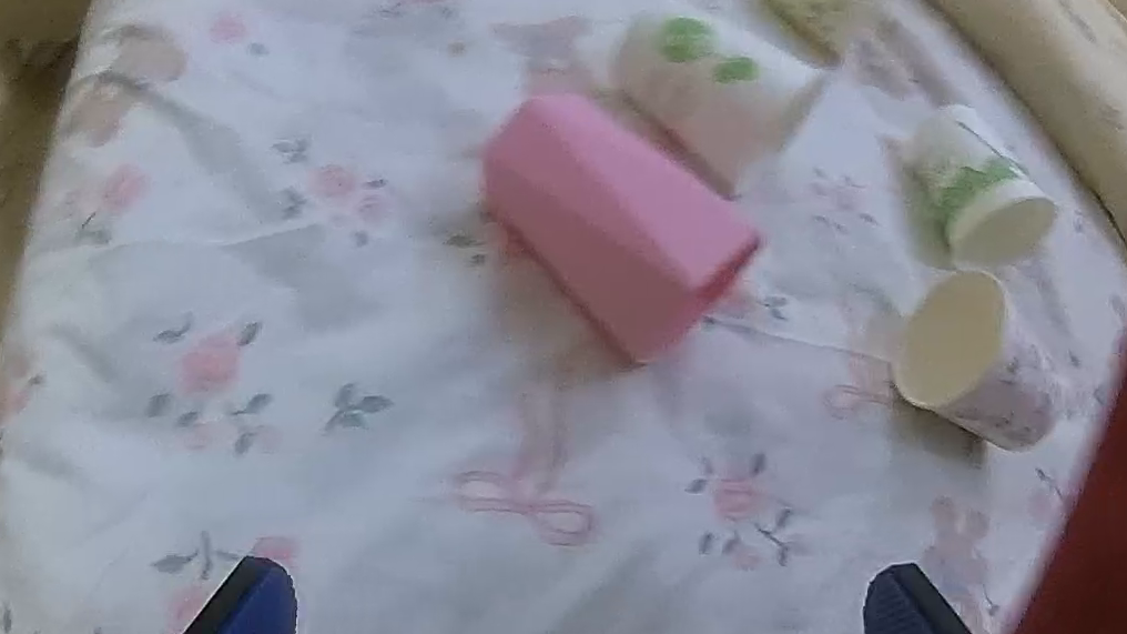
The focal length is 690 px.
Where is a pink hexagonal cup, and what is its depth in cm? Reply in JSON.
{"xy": [620, 223], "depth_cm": 21.8}
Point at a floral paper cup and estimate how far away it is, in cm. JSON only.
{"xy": [972, 364], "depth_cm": 25.7}
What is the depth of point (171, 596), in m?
0.169
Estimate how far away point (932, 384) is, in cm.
27.7
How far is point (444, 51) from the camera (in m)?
0.286
